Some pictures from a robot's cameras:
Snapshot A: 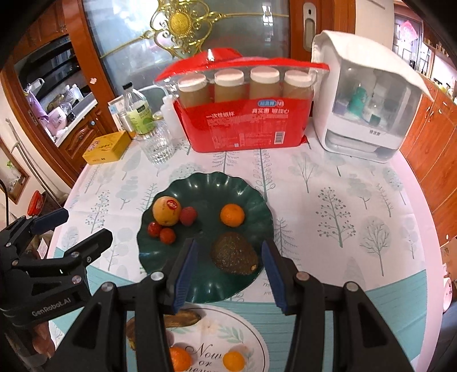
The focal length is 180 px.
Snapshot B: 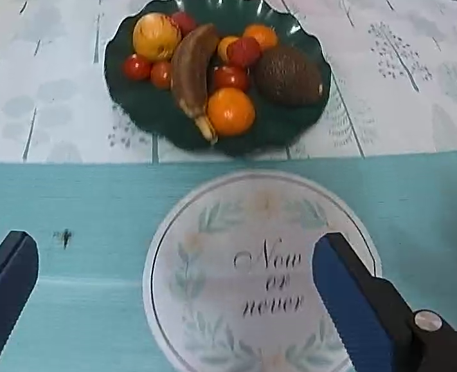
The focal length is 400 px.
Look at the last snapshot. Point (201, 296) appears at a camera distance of 12.1 inches.
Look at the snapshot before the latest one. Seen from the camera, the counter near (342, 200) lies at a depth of 12.0 inches.
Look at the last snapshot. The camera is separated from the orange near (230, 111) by 13.9 inches.
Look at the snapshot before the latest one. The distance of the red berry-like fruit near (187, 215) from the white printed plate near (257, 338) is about 9.1 inches.
